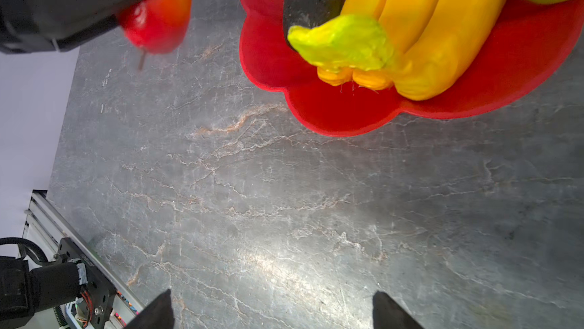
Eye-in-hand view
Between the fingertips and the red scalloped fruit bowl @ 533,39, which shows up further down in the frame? the fingertips
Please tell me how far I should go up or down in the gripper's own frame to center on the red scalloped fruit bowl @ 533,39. up 0.095 metres
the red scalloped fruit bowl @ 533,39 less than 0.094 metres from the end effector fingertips nope
